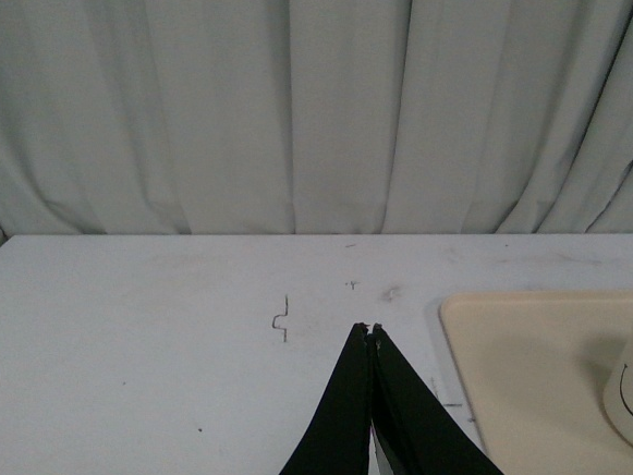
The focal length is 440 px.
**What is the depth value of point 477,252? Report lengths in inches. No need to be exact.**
22 inches

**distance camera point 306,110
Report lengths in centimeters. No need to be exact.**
46 centimeters

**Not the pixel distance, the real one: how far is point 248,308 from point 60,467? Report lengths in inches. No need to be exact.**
8 inches

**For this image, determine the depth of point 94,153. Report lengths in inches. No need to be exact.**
19 inches

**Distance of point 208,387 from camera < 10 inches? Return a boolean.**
false

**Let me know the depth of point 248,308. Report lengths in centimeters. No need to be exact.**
47 centimeters

